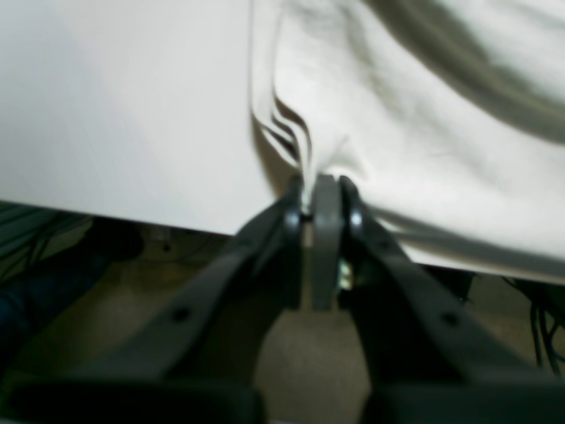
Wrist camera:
Of point x=71, y=110 and point x=305, y=23, which lies nearer to the camera? Reply in plain English.
Answer:
Measured from the camera, the closer of point x=71, y=110 and point x=305, y=23 is point x=305, y=23.
Of point x=490, y=360 and point x=129, y=90, which lies nearer to the camera? Reply in plain English.
Answer:
Measured from the camera, the closer of point x=490, y=360 and point x=129, y=90 is point x=490, y=360.
Of point x=302, y=59 and point x=96, y=258, which lies nearer to the camera? Reply in plain English.
Answer:
Measured from the camera, the closer of point x=302, y=59 and point x=96, y=258 is point x=302, y=59.
How far off is point x=251, y=139 from whoever took this picture? Reply in plain English.
Answer:
Measured from the camera, point x=251, y=139 is 0.127 m away.
Give the 3D distance separating point x=251, y=139 and point x=490, y=360. Reply in plain English.
Answer:
The straight-line distance between point x=251, y=139 and point x=490, y=360 is 0.104 m.
need distance point x=71, y=110 to point x=96, y=258
Reply in plain English.
Answer:
The actual distance between point x=71, y=110 and point x=96, y=258 is close to 0.754 m.
